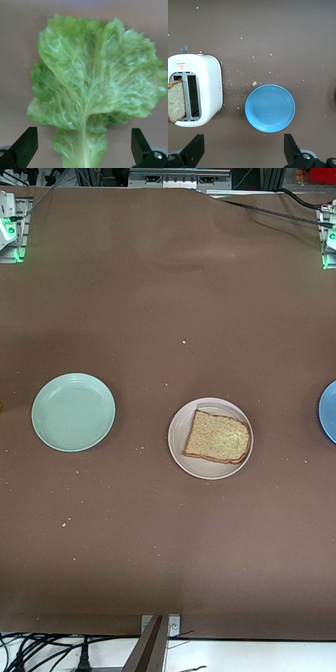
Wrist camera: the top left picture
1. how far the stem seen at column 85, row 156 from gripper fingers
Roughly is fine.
2 centimeters
